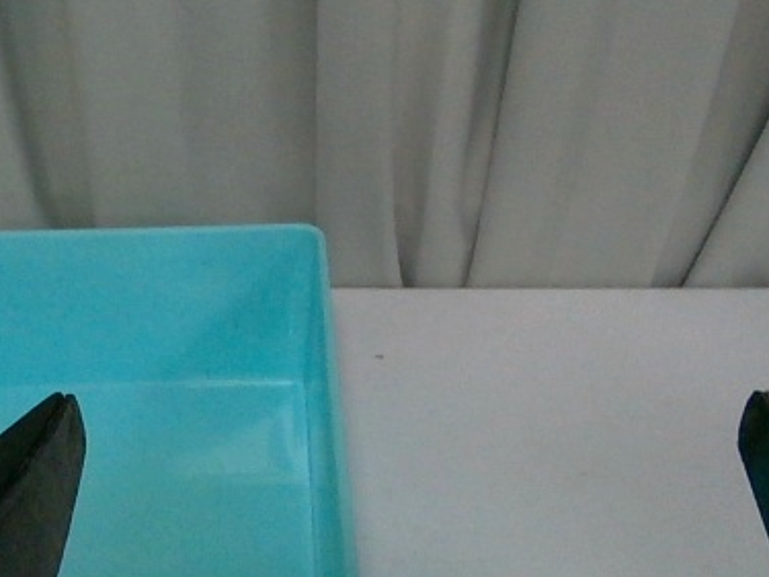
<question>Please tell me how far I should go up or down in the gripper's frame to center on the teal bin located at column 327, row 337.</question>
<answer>Down: 6.0 inches.</answer>
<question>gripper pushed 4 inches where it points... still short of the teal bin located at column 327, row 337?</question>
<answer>Yes.</answer>
